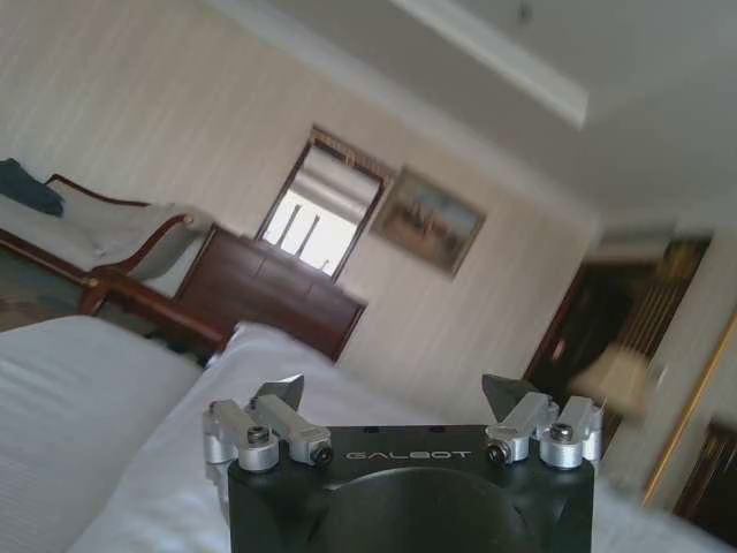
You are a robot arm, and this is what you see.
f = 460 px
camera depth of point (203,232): 292.1 centimetres
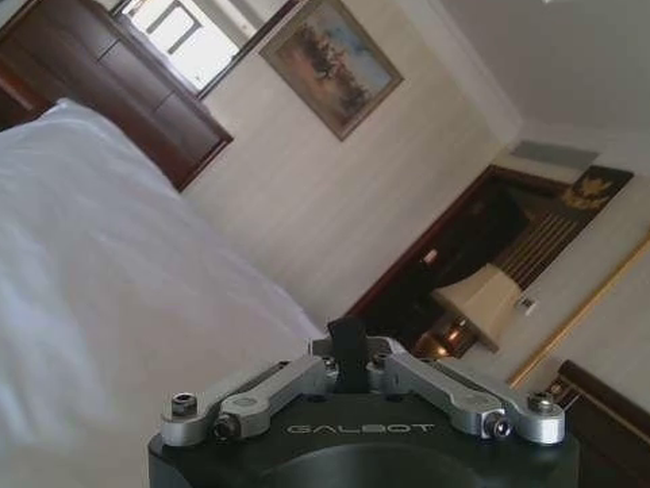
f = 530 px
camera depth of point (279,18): 321.7 centimetres
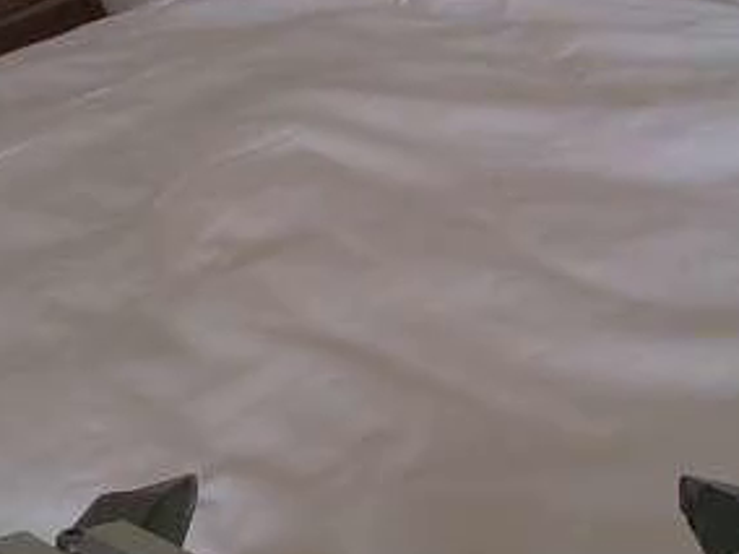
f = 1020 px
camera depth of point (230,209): 64.8 centimetres
